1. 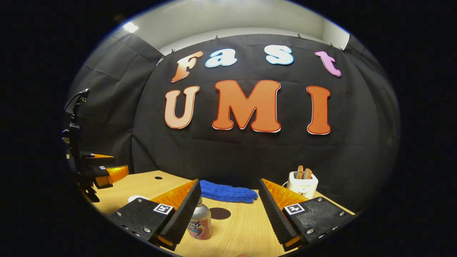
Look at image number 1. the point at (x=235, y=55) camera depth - 24.6 inches
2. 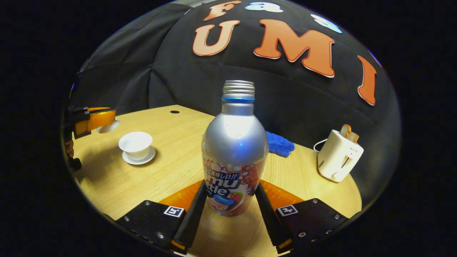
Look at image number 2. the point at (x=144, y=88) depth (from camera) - 21.8 inches
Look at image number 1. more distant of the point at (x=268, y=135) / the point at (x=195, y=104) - The point at (x=195, y=104)
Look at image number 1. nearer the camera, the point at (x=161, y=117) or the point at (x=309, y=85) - The point at (x=309, y=85)
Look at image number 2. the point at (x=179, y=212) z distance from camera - 2.4 inches
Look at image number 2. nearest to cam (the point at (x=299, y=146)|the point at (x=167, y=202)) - The point at (x=167, y=202)
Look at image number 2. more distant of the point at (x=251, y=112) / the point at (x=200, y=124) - The point at (x=200, y=124)
